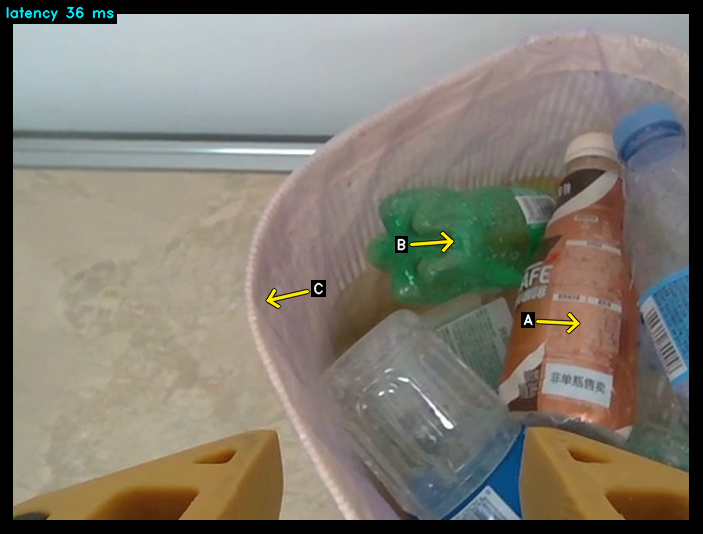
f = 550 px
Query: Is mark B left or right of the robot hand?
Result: Right
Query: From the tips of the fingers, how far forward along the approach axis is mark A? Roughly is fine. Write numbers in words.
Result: Fourteen centimetres
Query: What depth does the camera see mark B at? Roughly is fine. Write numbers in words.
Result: Twenty-seven centimetres
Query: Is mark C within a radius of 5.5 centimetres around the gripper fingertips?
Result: No
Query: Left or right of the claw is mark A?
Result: Right
